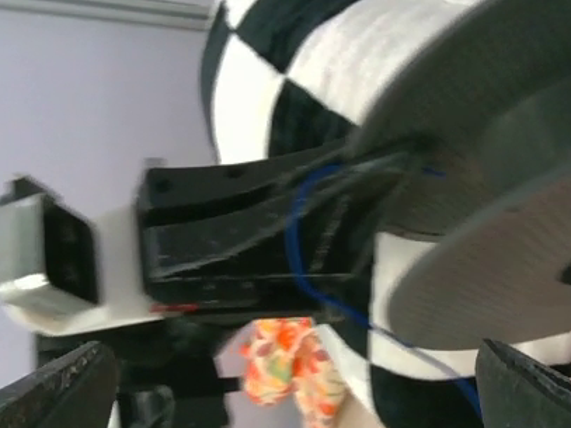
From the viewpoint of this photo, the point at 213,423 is 0.373 metres away.
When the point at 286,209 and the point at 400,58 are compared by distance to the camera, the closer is the point at 286,209.
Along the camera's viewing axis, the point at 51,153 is 0.915 metres out.
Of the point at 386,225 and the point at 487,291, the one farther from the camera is the point at 386,225.
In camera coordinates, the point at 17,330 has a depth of 0.860 metres.
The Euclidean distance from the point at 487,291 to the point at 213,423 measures 0.214 metres.
